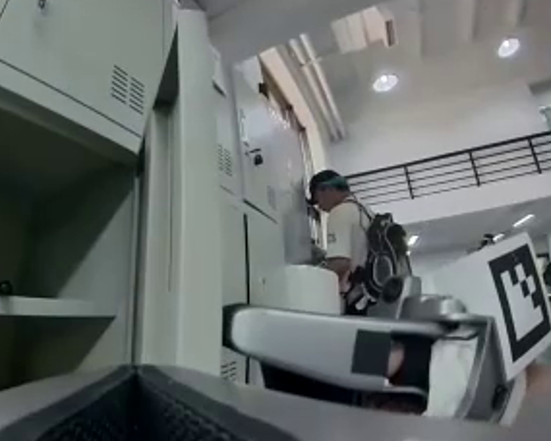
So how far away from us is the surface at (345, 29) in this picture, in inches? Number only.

180.7

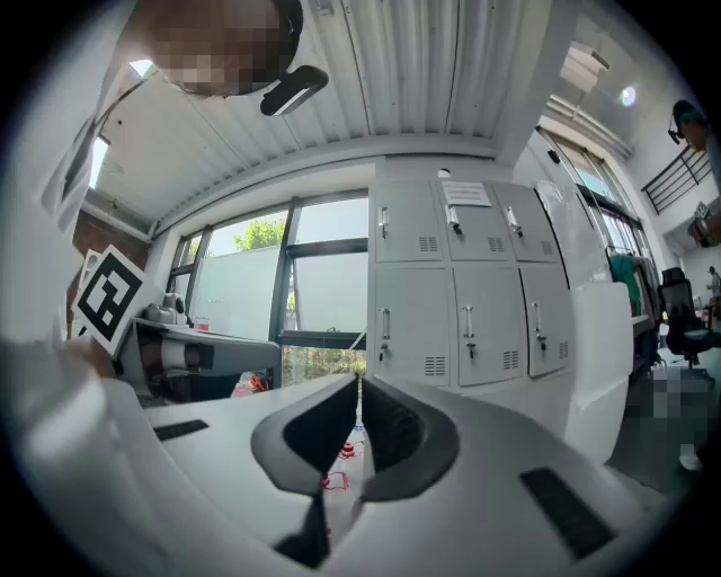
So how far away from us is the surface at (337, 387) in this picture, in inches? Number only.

3.5

